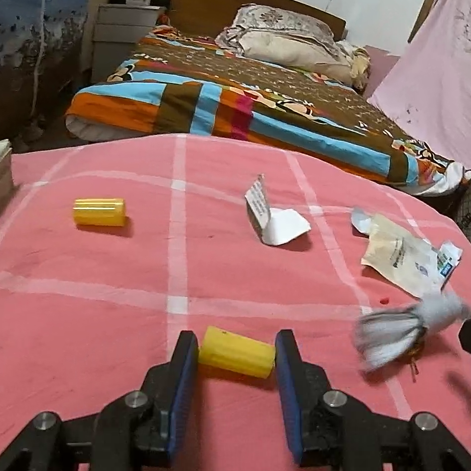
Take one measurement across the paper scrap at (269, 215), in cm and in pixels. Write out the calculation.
Physical size ~ 4.4 cm
Edges: (246, 192), (293, 239)
Apparent size = sqrt((293 - 246)**2 + (239 - 192)**2) = 66 px
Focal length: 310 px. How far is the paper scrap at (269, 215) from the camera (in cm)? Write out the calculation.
Depth = focal length * physical size / apparent size = 310 * 4.4 / 66 = 20.7 cm
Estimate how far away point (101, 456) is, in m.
0.054
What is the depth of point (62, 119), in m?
1.243
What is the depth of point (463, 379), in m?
0.136
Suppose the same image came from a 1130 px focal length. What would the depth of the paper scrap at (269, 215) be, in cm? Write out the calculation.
Depth = focal length * physical size / apparent size = 1130 * 4.4 / 66 = 75.3 cm
